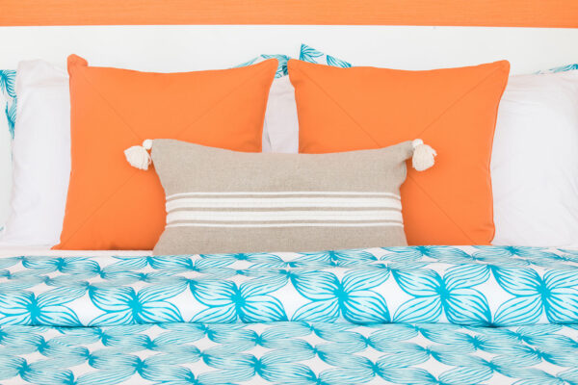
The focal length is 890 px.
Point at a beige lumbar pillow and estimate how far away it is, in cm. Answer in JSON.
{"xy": [278, 197], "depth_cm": 181.1}
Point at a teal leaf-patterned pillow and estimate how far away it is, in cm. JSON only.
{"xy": [265, 57], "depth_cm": 230.9}
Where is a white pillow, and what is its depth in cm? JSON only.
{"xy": [281, 118], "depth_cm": 218.4}
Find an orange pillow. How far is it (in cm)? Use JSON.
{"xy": [135, 120], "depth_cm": 197.3}
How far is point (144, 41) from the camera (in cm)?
247.4
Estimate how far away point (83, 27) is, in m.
2.463
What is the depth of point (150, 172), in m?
1.942
